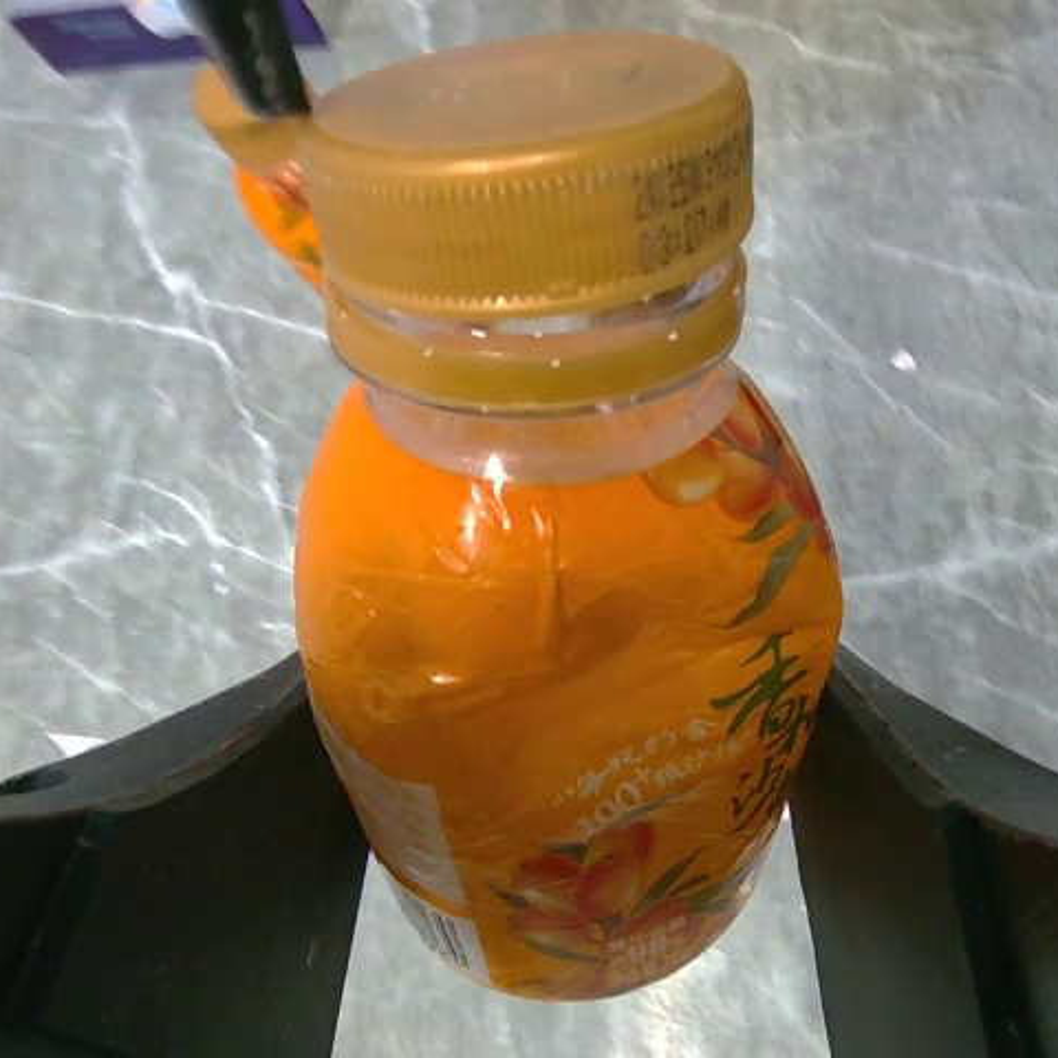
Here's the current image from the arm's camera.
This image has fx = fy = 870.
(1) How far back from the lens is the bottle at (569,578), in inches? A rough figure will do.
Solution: Estimated at 3 in.
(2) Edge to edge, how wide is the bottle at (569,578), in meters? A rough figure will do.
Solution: That'd be about 0.06 m.
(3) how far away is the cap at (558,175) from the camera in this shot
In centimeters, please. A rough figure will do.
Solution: I'd estimate 6 cm.
